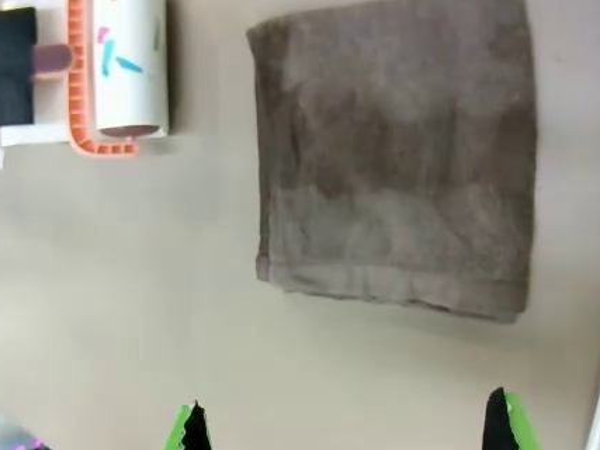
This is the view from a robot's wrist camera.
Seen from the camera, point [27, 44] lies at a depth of 28.2 centimetres.
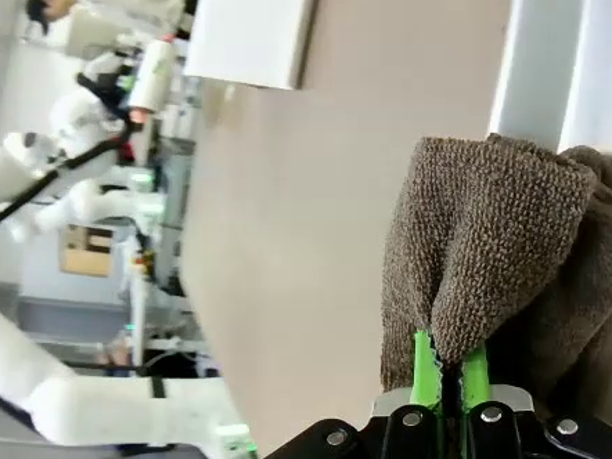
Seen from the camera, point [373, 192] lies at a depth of 30.5 centimetres.
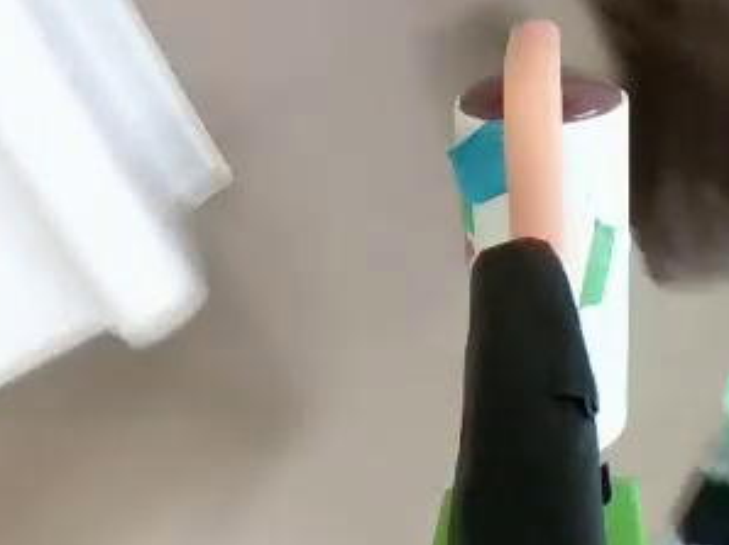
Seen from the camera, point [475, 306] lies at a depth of 15.9 centimetres.
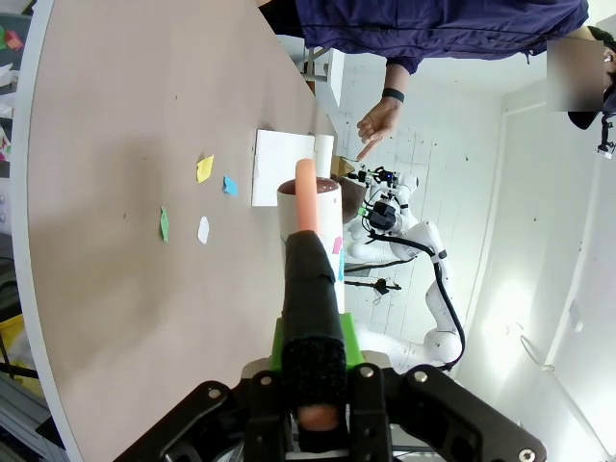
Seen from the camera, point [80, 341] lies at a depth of 15.6 centimetres.
